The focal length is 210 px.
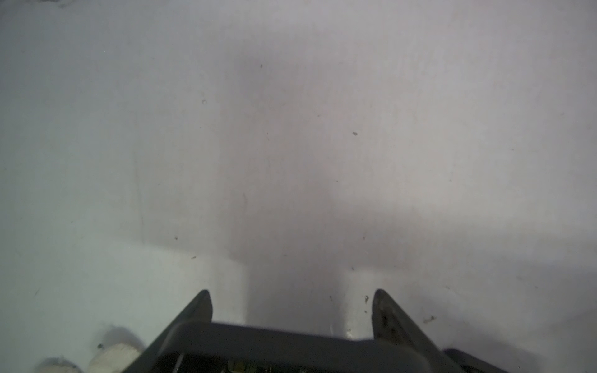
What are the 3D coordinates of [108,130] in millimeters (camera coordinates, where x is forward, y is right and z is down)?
(110, -98, -26)

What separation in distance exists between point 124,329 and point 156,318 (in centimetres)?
2.1

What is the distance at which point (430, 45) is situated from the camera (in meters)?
0.099

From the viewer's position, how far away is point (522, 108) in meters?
0.099

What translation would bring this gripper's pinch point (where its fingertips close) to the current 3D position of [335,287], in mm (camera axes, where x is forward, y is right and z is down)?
(17, 22, 1)

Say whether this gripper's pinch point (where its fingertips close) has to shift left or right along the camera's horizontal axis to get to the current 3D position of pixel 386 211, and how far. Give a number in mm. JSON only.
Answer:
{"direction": "right", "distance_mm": 46}

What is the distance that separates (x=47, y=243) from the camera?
4.62 inches

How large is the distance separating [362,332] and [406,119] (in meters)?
0.107

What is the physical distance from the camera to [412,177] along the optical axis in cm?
10.4

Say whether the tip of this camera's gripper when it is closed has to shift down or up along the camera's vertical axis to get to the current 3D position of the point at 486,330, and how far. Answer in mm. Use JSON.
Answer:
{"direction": "down", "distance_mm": 22}

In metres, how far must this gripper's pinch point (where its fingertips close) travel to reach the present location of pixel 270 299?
0.025

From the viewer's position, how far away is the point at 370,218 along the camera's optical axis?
0.352 ft

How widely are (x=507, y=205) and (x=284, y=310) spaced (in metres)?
0.124

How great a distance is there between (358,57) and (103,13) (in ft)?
0.425

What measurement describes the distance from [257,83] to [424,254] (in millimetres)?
118

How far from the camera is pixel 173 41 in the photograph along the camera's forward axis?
10.5 cm

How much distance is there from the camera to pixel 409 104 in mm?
101

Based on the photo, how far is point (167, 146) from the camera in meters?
0.109

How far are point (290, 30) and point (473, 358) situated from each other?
0.183 metres

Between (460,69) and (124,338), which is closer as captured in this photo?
(460,69)

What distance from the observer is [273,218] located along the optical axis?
11.0 centimetres

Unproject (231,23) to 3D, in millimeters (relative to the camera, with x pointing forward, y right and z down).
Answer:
(103, -31, -74)

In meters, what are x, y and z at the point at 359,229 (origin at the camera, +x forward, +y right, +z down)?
(0.108, 0.034, 0.022)
